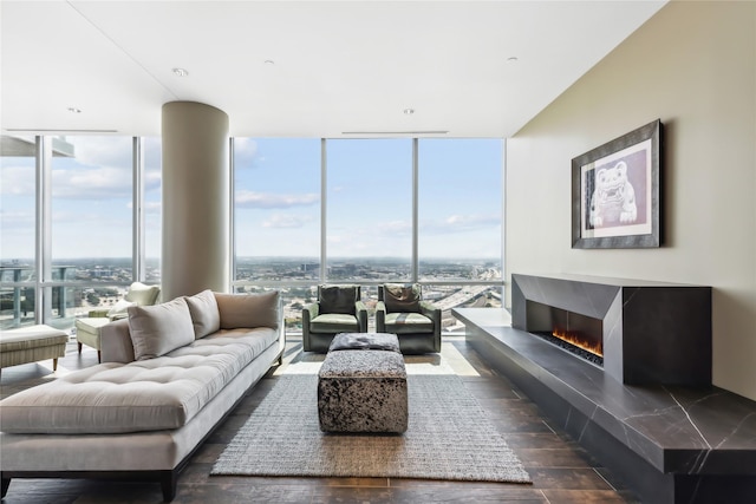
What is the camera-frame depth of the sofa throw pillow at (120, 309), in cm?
423.8
